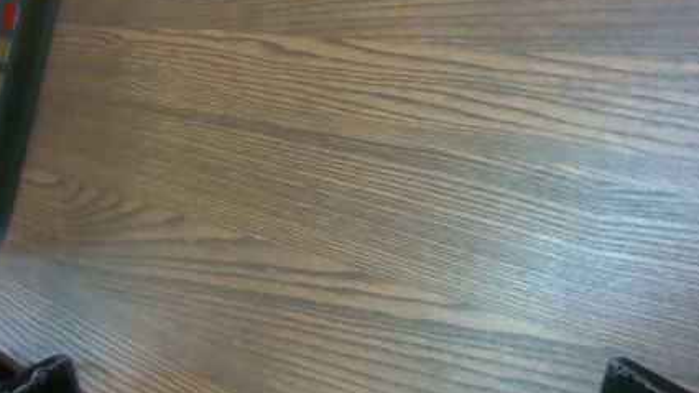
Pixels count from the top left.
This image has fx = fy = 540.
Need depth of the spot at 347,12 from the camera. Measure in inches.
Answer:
approximately 16.1 in
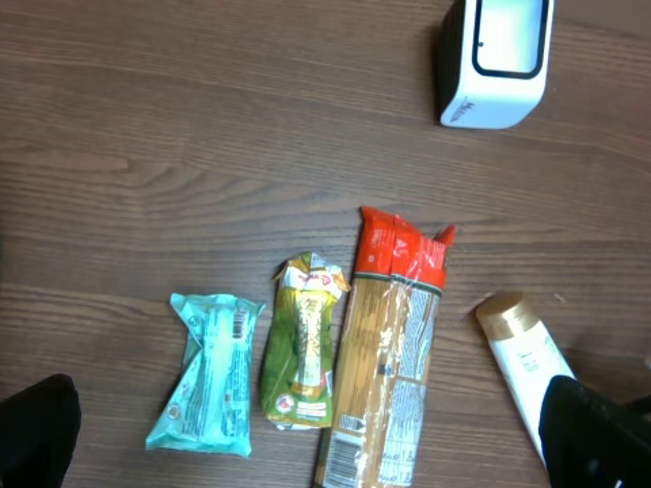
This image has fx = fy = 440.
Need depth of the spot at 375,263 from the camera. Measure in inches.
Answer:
approximately 15.5 in
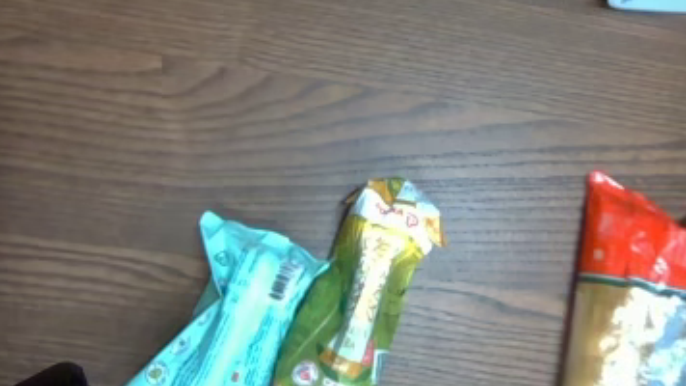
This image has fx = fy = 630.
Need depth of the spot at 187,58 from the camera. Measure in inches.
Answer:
approximately 16.3 in
